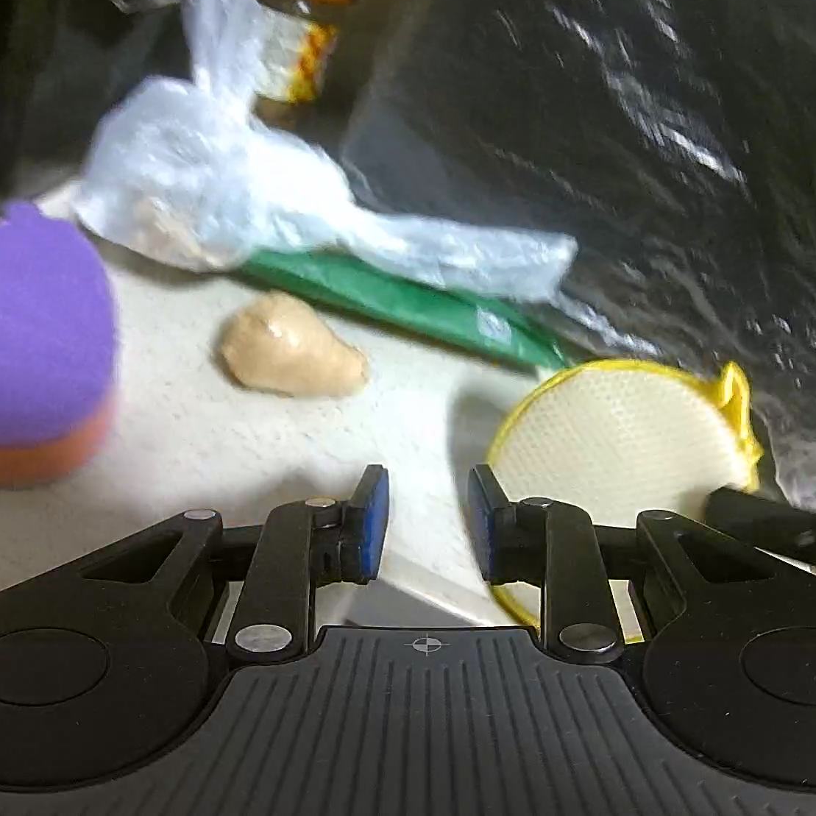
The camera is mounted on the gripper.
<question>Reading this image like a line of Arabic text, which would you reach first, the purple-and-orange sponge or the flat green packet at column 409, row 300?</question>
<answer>the flat green packet</answer>
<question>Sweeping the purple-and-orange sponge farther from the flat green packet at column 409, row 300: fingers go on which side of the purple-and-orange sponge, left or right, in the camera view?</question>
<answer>right</answer>
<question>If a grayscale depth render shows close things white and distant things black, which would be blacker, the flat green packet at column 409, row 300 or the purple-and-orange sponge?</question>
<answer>the flat green packet</answer>
